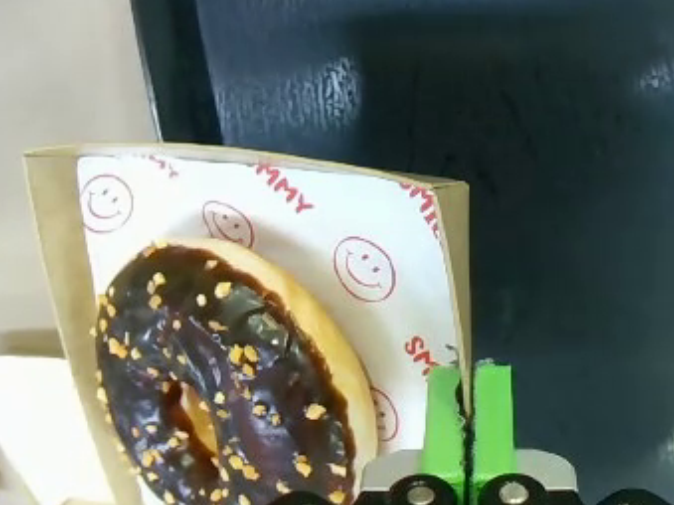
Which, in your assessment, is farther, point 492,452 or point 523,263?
point 523,263

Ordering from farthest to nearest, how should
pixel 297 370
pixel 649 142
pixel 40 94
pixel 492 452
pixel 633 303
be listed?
1. pixel 40 94
2. pixel 633 303
3. pixel 649 142
4. pixel 297 370
5. pixel 492 452

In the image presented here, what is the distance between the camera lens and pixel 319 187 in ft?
0.50

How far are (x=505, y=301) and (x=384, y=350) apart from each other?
0.558 feet

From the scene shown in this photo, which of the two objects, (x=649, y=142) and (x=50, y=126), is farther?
(x=50, y=126)

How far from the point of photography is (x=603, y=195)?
28.6cm

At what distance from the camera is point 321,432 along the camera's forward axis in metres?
0.16

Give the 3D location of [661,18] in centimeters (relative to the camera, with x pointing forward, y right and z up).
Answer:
(25.2, 12.6, 9.2)

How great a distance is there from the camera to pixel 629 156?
27.7 cm

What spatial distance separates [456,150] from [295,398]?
170mm

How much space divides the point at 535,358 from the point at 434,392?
0.663ft

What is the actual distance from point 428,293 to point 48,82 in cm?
29.3

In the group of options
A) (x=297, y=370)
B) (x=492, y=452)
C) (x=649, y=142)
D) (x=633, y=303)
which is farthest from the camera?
(x=633, y=303)

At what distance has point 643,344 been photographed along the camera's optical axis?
1.001 feet

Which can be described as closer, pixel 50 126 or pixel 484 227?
pixel 484 227

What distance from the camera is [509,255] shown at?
1.018ft

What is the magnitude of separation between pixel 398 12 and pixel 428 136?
54 mm

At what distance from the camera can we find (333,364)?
0.16m

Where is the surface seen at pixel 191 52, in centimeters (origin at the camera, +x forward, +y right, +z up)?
(31.9, -6.9, 9.0)

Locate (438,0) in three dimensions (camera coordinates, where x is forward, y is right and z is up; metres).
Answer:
(0.279, 0.039, 0.102)

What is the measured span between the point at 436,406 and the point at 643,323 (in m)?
0.20

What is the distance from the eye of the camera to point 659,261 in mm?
289

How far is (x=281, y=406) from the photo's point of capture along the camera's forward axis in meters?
0.16
